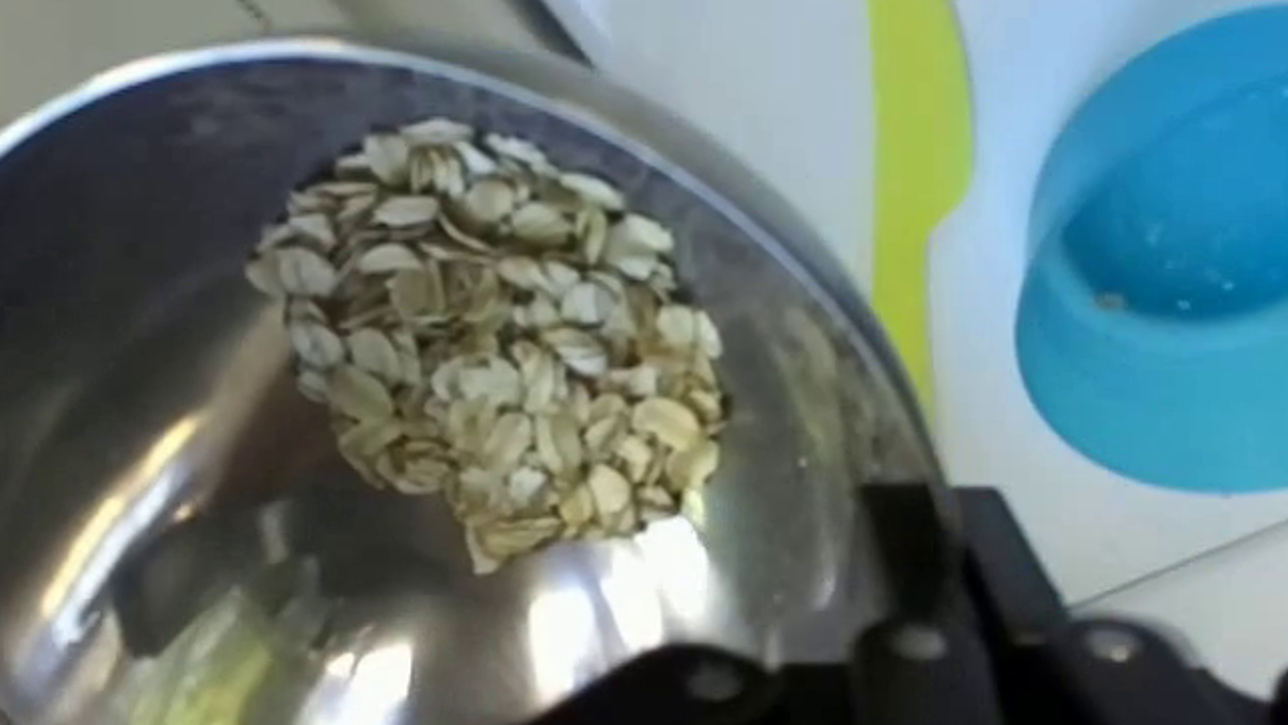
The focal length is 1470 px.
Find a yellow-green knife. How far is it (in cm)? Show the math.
Location: (914, 139)
Opposite edges: (873, 169), (971, 165)
Size in pixels = √((971 − 873)² + (169 − 165)²) = 98 px
Physical size ≈ 2.3 cm
Depth = focal length × physical size / size in pixels = 1470 × 2.3 / 98 = 34.5 cm
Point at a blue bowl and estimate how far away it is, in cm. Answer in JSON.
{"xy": [1284, 399], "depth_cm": 36.3}
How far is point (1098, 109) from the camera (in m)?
0.323
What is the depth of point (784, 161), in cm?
34.5
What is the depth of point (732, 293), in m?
0.196
